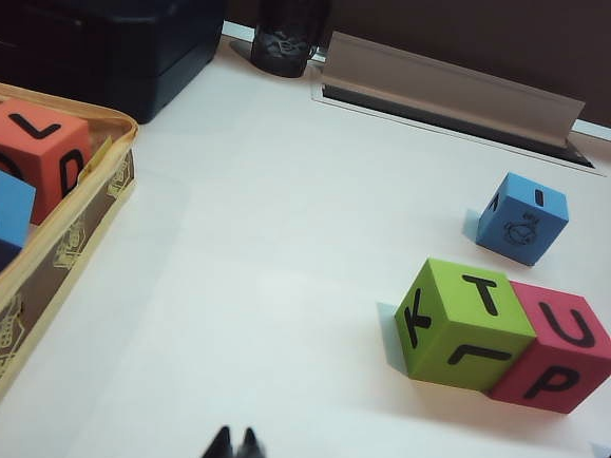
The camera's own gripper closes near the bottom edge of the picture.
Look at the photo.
* **measured depth of the blue block seen at (524, 216):** 38.1 centimetres.
* **the blue block seen at (524, 216) left-right relation to gripper:** Right.
